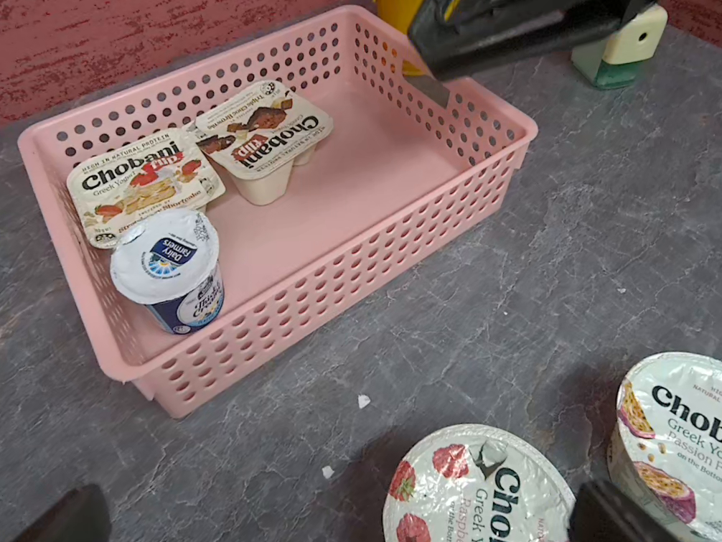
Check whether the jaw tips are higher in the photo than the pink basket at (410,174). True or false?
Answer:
False.
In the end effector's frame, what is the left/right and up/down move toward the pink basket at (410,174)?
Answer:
6.7 centimeters right and 7.5 centimeters down.
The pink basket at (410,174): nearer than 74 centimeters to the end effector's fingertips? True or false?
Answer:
True.
